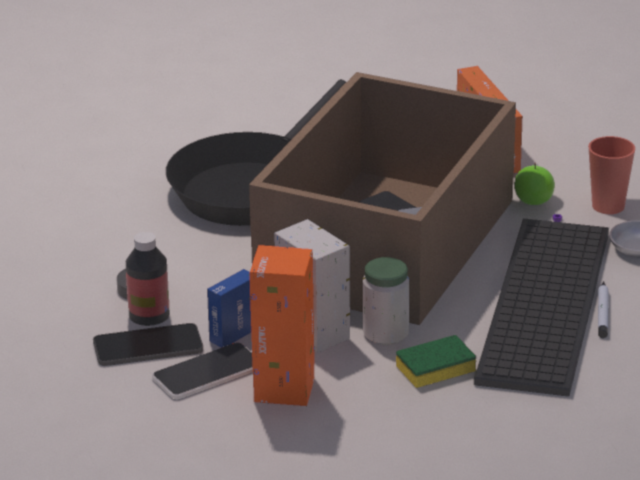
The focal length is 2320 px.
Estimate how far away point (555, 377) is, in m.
3.10
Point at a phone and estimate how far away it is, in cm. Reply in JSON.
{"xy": [205, 371], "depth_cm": 314.3}
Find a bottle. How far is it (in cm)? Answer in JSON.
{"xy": [147, 282], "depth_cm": 322.1}
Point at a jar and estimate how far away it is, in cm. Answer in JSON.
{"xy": [386, 301], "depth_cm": 316.5}
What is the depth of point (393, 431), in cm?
303.3
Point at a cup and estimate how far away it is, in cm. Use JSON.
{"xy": [610, 172], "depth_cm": 346.1}
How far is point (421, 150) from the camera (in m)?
3.56
